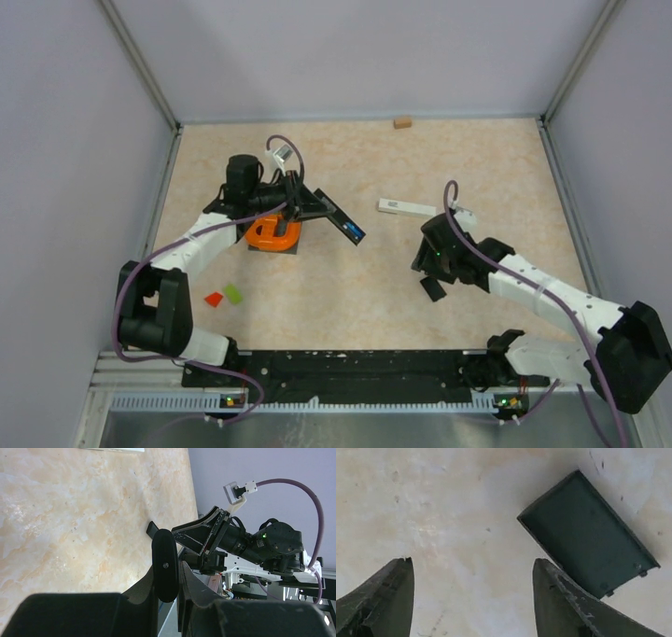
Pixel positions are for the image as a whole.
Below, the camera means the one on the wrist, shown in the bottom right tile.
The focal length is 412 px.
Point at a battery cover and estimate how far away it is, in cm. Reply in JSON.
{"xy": [587, 532], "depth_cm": 20.1}
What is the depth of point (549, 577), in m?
0.118
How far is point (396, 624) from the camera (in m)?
0.117
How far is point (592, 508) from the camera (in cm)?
19.5
